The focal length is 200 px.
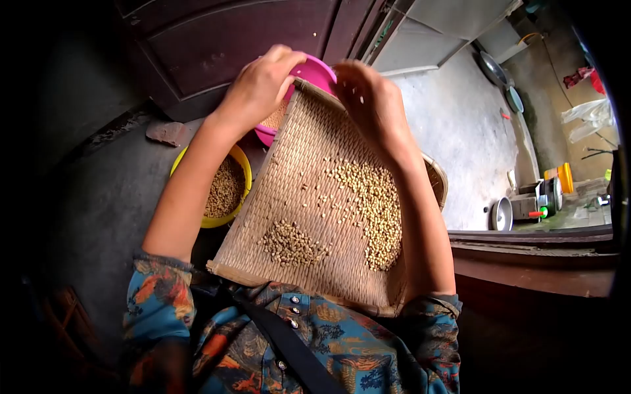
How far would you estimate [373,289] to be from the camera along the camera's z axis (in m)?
0.418

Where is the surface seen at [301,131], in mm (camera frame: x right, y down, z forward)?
(-35, -145, 438)

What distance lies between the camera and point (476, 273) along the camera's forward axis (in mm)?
275

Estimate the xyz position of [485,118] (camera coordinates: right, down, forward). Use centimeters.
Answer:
(173.0, -80.3, 143.2)

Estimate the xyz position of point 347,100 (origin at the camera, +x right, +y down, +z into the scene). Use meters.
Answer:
(0.034, -0.111, 0.214)

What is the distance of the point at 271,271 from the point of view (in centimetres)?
38.0

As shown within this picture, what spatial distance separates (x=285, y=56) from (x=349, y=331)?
0.355m

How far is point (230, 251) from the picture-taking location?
373 mm

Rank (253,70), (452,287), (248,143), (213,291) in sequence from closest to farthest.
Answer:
(253,70)
(452,287)
(213,291)
(248,143)

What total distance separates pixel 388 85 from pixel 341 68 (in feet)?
0.219

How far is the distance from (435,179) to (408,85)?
1.152 m

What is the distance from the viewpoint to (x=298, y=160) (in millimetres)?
439

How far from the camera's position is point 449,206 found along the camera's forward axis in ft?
3.790

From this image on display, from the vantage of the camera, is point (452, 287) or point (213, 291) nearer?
point (452, 287)

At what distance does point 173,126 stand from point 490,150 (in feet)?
7.886

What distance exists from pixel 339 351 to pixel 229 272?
24.9 cm

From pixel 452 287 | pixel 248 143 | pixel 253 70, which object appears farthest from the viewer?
pixel 248 143

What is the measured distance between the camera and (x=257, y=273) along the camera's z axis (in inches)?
14.37

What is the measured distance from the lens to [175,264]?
0.211 metres

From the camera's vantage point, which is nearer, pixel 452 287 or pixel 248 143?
pixel 452 287

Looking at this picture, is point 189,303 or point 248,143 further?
point 248,143

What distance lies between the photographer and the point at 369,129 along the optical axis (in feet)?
0.675

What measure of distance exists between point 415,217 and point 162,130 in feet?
3.532
